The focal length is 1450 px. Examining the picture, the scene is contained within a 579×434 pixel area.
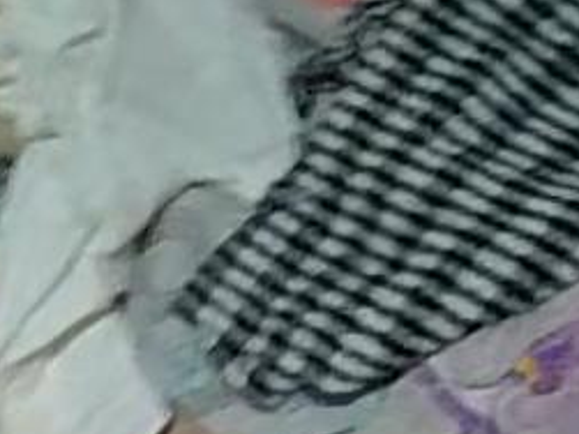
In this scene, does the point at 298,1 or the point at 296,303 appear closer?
the point at 296,303

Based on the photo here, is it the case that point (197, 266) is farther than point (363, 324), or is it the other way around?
point (197, 266)

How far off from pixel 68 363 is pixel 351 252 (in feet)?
0.542

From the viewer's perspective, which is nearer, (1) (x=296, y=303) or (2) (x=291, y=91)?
(1) (x=296, y=303)

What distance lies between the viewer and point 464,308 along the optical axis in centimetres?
65.4

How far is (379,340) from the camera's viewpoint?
2.196 ft

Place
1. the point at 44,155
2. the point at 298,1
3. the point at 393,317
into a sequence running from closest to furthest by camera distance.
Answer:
the point at 393,317, the point at 44,155, the point at 298,1

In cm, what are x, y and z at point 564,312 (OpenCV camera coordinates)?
(12.4, 4.3, 65.4)

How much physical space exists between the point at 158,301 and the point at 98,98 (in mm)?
118

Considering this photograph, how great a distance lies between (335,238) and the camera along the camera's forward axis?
731 millimetres

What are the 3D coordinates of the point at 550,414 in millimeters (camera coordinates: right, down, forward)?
(118, 89, 656)

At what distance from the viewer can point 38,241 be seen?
0.742m

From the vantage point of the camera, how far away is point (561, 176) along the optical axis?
68.1 cm

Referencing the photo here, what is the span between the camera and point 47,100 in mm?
773

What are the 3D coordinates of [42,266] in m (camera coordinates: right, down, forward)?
(-0.125, 0.025, 0.747)

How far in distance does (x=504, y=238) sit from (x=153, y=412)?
0.228 metres

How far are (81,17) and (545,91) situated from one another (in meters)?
0.235

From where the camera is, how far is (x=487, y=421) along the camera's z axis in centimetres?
65.4

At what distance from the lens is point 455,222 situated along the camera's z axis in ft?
2.222

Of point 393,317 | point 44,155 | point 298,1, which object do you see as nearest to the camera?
point 393,317

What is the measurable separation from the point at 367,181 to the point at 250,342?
0.327 feet

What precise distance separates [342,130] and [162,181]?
3.91 inches

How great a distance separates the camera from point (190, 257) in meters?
0.782
